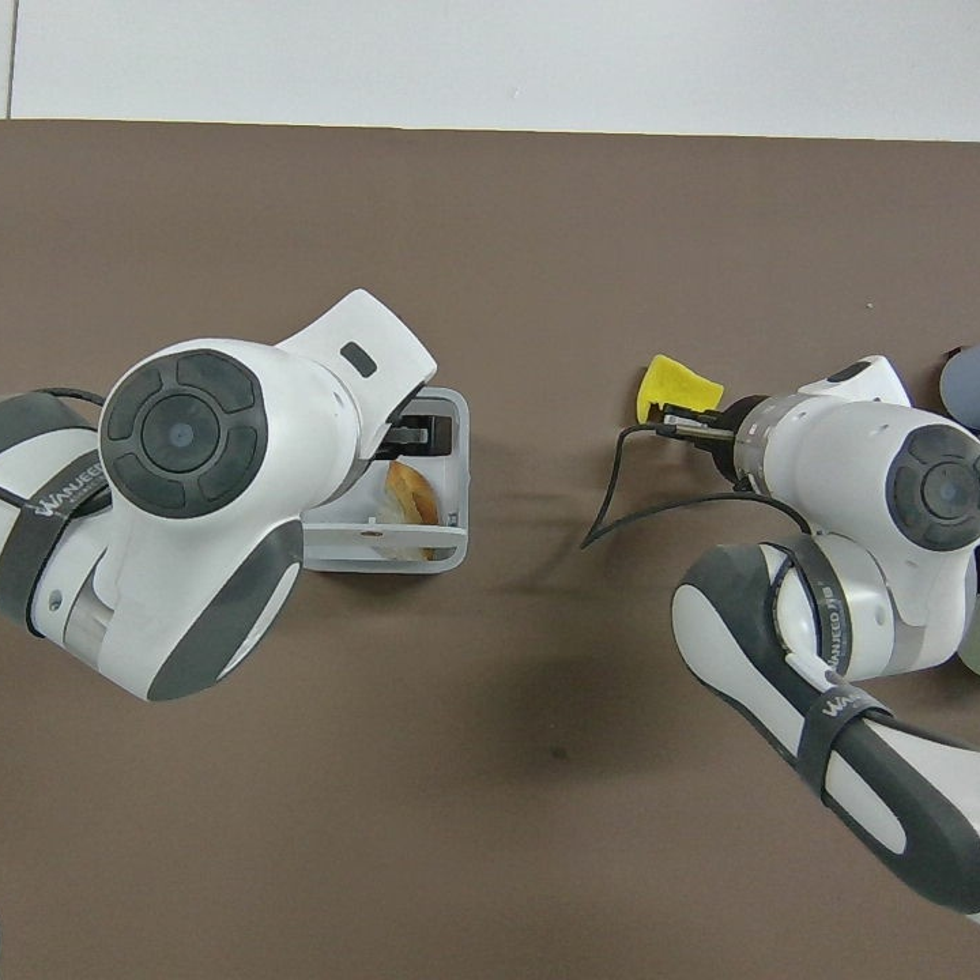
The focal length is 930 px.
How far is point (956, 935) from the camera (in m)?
0.825
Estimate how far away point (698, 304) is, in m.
0.910
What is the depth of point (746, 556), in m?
0.593
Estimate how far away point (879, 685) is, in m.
0.856
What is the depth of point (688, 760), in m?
0.853
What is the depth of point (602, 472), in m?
0.882
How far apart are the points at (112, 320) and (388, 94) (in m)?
0.357
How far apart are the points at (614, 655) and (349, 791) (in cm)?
27.3
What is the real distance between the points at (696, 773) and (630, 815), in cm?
7.1
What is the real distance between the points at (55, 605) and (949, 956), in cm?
83.7
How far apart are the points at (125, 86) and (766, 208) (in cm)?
65.1
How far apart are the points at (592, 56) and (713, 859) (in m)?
0.786
